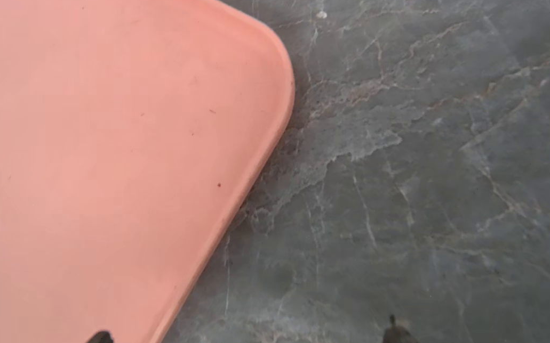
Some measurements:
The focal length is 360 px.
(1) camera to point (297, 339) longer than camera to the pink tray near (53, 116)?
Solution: no
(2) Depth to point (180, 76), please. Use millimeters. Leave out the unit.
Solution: 179
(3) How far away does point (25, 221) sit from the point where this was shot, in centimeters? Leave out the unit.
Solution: 20.5
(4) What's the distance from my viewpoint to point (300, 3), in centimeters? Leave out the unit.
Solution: 16.4
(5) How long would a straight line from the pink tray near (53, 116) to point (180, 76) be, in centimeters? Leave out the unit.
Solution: 9.2
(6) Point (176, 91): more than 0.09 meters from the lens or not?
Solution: yes
